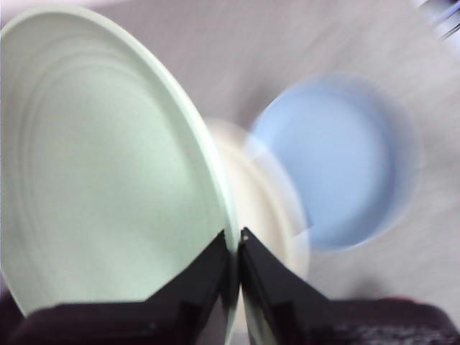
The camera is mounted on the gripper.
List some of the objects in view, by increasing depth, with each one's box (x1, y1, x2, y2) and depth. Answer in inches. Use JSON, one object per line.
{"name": "beige plate", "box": [206, 119, 309, 334], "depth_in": 11.1}
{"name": "blue bowl", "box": [252, 75, 420, 249], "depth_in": 14.8}

